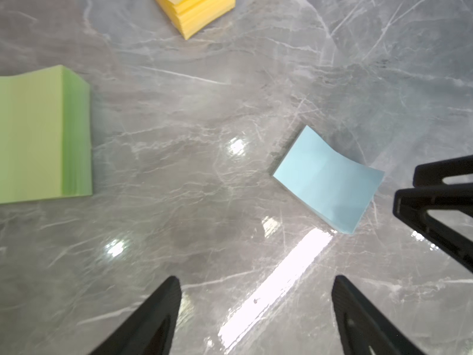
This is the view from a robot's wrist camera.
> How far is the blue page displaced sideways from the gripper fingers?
From here, 68 millimeters to the right.
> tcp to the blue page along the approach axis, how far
87 millimeters ahead.
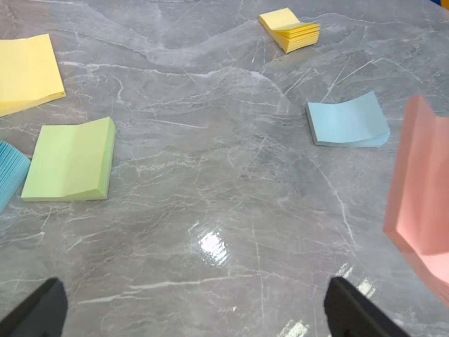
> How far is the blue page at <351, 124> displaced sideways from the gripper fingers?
From here, 176 millimeters to the right.
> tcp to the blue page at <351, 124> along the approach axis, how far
232 millimeters ahead.
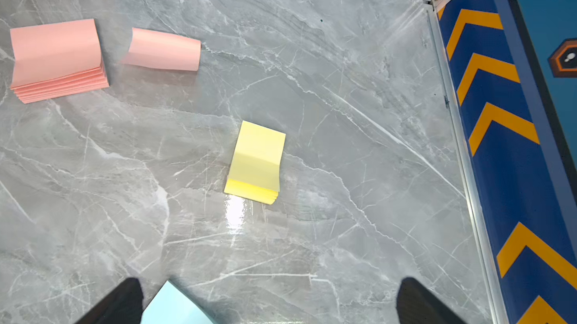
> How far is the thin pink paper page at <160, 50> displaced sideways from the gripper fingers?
From here, 126 millimeters to the left.
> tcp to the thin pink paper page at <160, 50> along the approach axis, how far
248 millimeters ahead.
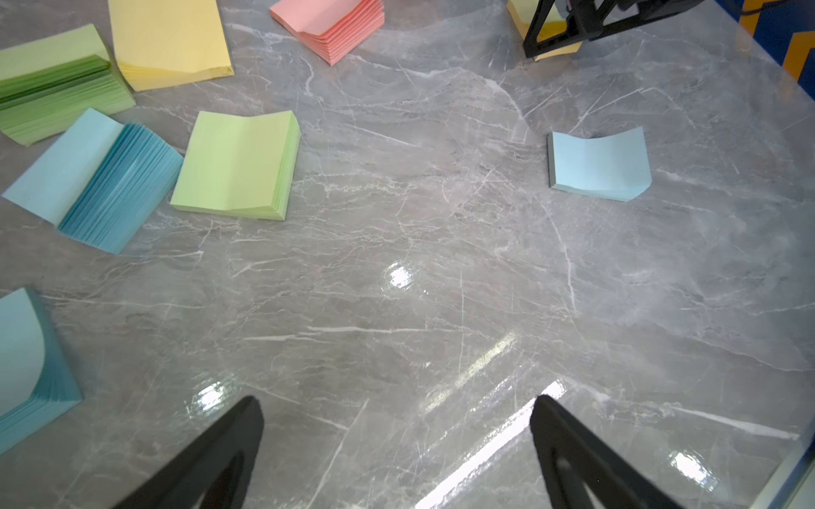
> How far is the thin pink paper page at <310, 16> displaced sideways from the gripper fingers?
From here, 83 millimeters to the left.
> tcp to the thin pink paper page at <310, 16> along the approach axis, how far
269 millimeters ahead.
